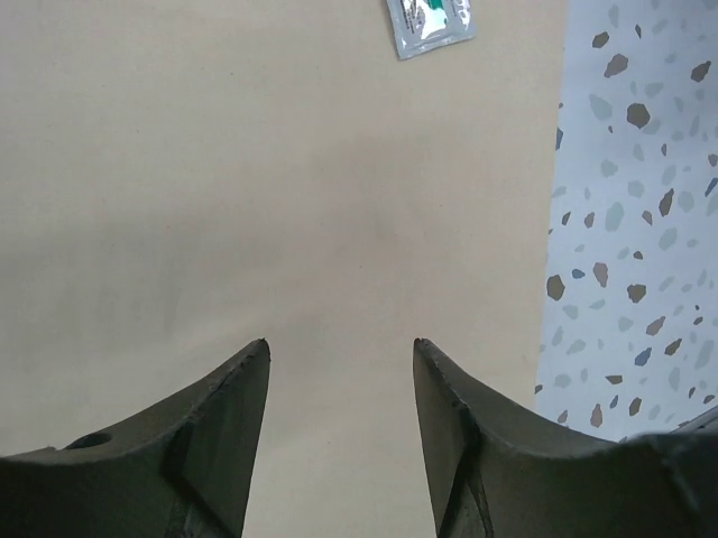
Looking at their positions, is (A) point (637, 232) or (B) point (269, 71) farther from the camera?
(A) point (637, 232)

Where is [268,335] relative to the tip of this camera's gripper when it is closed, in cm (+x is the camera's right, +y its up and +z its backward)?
(-4.5, -1.0, -9.2)

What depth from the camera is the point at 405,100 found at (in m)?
0.238

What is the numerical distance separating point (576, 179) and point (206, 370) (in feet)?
0.847

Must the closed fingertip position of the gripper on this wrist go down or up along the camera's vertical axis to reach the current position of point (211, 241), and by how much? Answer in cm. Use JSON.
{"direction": "up", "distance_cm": 4.0}

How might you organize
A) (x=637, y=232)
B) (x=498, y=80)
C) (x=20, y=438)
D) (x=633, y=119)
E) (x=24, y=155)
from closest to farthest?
(x=24, y=155) < (x=20, y=438) < (x=498, y=80) < (x=633, y=119) < (x=637, y=232)

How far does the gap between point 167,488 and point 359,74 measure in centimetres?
21.2

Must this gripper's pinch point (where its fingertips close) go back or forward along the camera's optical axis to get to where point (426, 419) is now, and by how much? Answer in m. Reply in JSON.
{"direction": "back", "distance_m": 0.028}

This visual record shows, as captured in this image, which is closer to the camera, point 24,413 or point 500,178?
point 24,413

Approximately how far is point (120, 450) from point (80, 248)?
0.174 metres

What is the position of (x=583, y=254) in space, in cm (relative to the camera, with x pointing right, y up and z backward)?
(15.2, 1.2, -30.3)

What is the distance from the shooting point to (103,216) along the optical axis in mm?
203

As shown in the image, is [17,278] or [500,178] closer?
[17,278]

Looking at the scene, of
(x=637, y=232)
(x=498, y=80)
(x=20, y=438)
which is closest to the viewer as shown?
(x=20, y=438)

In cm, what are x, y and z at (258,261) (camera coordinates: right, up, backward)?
(-5.7, 0.6, -23.0)

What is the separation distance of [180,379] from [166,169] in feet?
0.353

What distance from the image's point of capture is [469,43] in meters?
0.243

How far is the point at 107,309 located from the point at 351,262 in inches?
4.94

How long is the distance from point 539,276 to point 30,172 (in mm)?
286

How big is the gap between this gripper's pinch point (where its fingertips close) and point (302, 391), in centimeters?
11.7

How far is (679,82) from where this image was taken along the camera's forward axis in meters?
0.301

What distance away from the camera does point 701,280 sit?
347 millimetres

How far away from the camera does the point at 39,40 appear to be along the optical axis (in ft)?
0.599

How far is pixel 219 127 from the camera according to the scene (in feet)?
0.693

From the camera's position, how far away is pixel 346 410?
26.4 cm

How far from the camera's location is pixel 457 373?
110mm

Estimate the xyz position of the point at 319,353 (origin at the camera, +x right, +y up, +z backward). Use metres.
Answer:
(-0.027, -0.046, -0.251)
